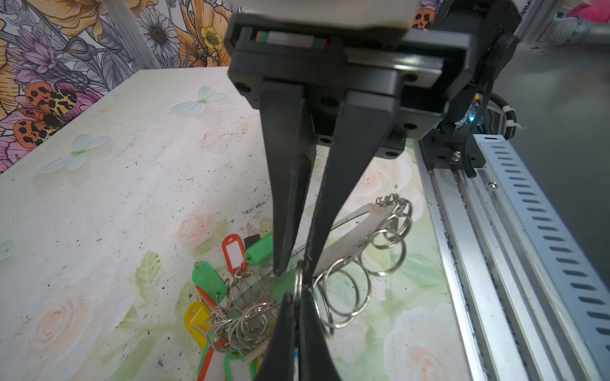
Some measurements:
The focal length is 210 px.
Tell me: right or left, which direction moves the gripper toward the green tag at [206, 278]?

left

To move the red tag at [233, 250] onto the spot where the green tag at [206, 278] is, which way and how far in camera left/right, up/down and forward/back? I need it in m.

0.024 to the left, 0.023 down, 0.015 back

